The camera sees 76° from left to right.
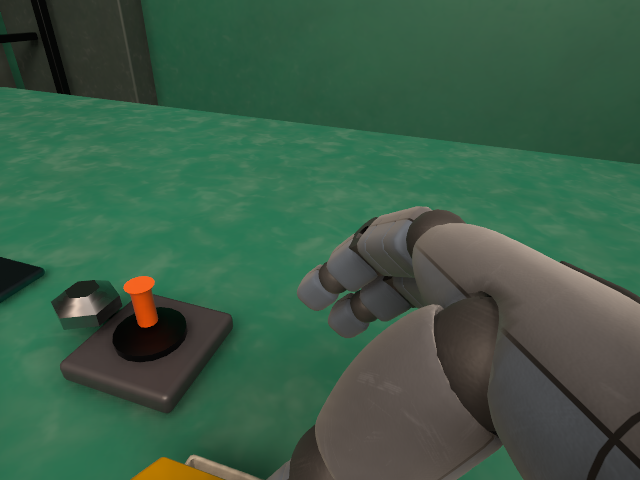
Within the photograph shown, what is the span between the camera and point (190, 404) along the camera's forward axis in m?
0.28

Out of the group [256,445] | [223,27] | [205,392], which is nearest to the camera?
[256,445]

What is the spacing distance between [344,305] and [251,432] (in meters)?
0.14

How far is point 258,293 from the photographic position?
0.38m

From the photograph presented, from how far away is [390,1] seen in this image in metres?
1.43

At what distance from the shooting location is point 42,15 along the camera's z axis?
1.64 meters

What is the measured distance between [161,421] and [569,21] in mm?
1593

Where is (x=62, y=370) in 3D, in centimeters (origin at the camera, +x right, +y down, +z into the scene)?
(-17.8, 9.0, 28.4)

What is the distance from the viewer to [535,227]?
0.51 m

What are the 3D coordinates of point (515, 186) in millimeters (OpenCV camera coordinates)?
(298, -81, 624)

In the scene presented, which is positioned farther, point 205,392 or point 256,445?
point 205,392

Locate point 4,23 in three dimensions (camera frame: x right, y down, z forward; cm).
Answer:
(-140.1, -96.1, 182.0)

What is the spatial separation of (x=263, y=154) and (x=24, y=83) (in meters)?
1.90

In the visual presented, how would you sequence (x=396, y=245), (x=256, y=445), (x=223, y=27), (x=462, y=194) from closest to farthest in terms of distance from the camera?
(x=396, y=245) → (x=256, y=445) → (x=462, y=194) → (x=223, y=27)

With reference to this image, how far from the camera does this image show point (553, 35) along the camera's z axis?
1.33 m

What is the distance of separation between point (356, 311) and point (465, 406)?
0.349ft

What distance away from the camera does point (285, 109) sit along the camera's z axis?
1.74m

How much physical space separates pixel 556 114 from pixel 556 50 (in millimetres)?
210

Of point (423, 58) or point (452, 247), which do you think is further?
point (423, 58)

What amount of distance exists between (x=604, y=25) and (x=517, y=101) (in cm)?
31.2

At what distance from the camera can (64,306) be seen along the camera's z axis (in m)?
0.30

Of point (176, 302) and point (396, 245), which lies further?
point (176, 302)

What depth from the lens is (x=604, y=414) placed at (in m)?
0.05
